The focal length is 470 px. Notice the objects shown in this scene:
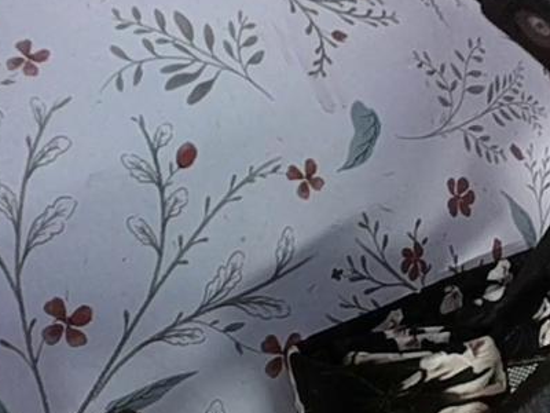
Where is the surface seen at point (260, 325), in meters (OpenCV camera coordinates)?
(-0.004, 0.035, 0.134)

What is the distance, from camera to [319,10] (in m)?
0.163

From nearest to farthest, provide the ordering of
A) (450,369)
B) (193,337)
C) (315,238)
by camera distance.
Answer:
1. (450,369)
2. (193,337)
3. (315,238)

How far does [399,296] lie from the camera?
155 millimetres

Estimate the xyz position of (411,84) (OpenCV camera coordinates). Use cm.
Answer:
(5.4, -4.7, 17.4)

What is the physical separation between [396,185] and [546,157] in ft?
0.335

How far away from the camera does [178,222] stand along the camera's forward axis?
129 mm

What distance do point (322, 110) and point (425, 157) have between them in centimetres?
4.6

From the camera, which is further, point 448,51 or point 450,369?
point 448,51

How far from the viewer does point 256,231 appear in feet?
0.453

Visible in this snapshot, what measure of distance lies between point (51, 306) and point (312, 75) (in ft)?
0.361

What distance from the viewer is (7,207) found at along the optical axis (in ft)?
0.363

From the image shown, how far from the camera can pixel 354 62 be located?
0.164 m

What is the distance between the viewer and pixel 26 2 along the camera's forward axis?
0.120 meters

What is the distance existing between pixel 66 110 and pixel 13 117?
16 mm

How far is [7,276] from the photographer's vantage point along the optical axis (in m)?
0.108

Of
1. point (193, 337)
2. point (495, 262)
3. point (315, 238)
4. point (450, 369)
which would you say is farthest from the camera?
point (495, 262)

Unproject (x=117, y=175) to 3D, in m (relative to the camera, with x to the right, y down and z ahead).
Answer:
(-0.043, -0.008, 0.124)

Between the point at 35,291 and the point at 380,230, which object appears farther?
the point at 380,230

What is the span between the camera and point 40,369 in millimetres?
107

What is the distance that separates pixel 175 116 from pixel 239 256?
4.5 cm

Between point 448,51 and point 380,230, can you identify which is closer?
point 380,230

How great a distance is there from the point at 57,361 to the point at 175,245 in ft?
0.150
